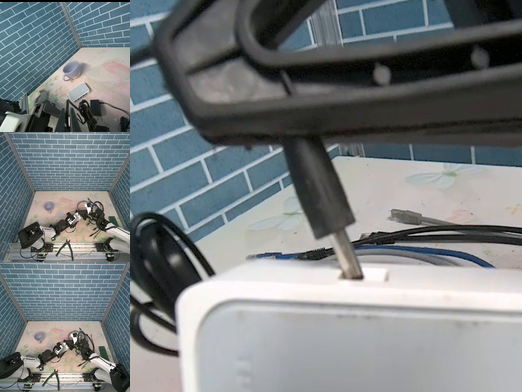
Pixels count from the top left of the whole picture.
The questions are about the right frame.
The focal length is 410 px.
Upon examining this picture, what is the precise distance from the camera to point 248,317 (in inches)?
2.48

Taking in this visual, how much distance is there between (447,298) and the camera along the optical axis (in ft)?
0.19

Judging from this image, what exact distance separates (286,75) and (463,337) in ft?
0.16

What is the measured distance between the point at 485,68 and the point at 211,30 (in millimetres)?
44

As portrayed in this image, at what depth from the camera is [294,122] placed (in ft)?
0.24

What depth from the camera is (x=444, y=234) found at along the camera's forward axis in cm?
45.4

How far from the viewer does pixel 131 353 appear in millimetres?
422

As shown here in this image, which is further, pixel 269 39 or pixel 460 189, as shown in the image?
pixel 460 189

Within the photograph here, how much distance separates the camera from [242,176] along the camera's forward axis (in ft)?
2.34

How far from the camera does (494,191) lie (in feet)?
1.73

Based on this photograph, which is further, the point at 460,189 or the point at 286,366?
the point at 460,189

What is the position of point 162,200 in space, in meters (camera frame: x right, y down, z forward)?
(-0.225, 0.013, 0.625)

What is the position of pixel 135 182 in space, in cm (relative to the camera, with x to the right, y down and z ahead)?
(-24.7, -0.9, 59.8)

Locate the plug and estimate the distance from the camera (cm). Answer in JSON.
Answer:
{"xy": [320, 194], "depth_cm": 7.4}

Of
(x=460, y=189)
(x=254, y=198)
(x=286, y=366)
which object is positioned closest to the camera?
(x=286, y=366)

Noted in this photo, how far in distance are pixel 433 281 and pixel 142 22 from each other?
2.042ft

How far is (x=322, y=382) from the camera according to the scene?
61 mm
